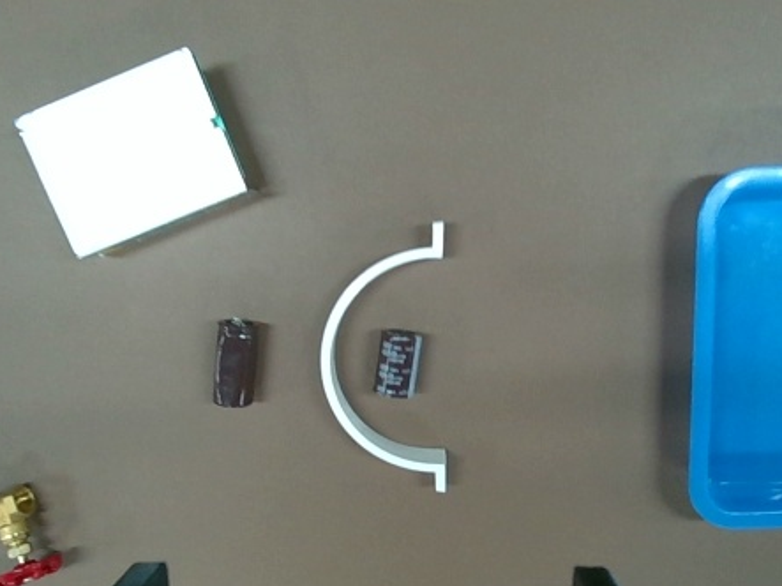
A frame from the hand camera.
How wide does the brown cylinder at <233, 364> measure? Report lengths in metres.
0.030 metres

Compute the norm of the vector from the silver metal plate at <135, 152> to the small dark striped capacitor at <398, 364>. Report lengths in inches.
9.0 inches

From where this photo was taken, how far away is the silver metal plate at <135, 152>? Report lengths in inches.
18.0 inches

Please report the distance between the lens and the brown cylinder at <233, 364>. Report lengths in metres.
0.497 metres

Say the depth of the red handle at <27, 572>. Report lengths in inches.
20.9 inches

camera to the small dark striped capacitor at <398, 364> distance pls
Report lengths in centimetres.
49.2 centimetres

